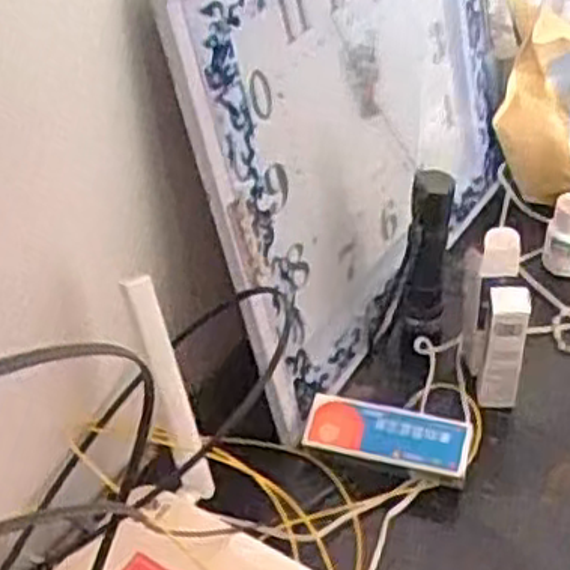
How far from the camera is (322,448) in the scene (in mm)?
642

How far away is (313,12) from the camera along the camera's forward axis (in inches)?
24.75

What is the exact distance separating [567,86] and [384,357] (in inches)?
11.97

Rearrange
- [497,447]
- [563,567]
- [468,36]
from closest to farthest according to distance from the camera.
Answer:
[563,567], [497,447], [468,36]

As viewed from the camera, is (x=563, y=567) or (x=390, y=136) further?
(x=390, y=136)

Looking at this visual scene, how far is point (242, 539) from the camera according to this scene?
56.0cm

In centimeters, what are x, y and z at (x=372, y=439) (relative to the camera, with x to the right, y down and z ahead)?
(5.7, 10.1, 63.3)

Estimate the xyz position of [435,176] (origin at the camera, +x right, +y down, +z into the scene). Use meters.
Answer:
(0.101, -0.073, 0.646)

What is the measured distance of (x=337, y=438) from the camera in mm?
639

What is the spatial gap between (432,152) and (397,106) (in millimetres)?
77

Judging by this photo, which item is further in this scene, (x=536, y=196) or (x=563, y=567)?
(x=536, y=196)

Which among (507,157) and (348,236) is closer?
(348,236)

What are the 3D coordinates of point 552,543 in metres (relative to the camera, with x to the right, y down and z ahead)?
(0.170, 0.164, 0.610)

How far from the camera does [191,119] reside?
55.2cm

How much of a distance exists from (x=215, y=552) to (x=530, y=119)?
0.50 meters

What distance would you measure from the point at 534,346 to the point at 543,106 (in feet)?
0.79

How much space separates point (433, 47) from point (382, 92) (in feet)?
0.33

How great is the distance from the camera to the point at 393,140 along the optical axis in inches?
29.42

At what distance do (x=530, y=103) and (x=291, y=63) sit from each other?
32.1 centimetres

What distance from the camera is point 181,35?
0.51m

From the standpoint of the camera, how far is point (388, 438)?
631mm

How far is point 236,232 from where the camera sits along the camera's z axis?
57.7cm

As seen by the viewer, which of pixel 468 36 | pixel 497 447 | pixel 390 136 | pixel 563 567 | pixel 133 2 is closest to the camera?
pixel 133 2
